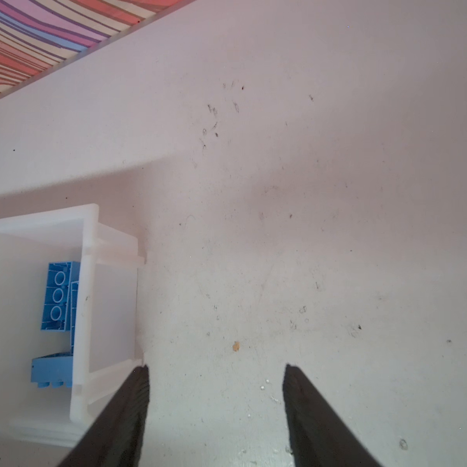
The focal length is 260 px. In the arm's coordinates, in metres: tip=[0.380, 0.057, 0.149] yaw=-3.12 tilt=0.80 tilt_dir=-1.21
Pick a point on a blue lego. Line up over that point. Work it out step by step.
Blue lego: pixel (51, 372)
Going straight down, the gripper lands at: (262, 341)
Error right in the picture ~ -0.183 m
Error up in the picture ~ -0.026 m
Picture right, in the arm's axes = (cos(yaw), sin(yaw)) = (cos(-3.12), sin(-3.12)) = (-1.000, -0.022)
Picture up, in the arm's axes = (-sin(yaw), cos(yaw)) = (0.022, -1.000)
Move = error right * picture right + error up * picture up = -0.183 * (-1.000, -0.022) + (-0.026) * (0.022, -1.000) = (0.182, 0.030) m
Goal = tip + move = (0.380, 0.057) + (0.182, 0.030) = (0.562, 0.087) m
Distance to move = sqrt(0.182**2 + 0.030**2) = 0.184 m
Lined up to begin with (within 0.02 m)? 0.184 >= 0.02, so no
